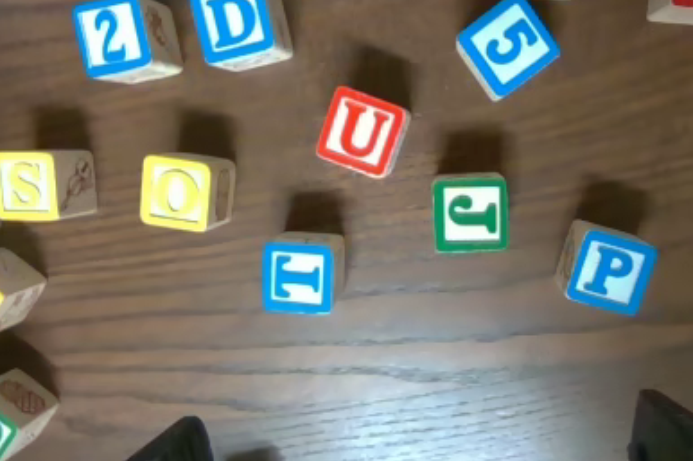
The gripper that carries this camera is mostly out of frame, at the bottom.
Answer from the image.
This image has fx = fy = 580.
Question: Relative to my fingertips, how far to the side is the yellow-faced cube seen at (187, 180)? [m]
Answer: Left 0.093 m

Question: Determine whether the yellow cube seen at (40, 178) is within 0.5 m of the end-effector fingertips.
Answer: Yes

Question: The yellow-faced cube seen at (187, 180): how far in front of the fingers, along the direction the hand points? [m]
Answer: 0.162 m

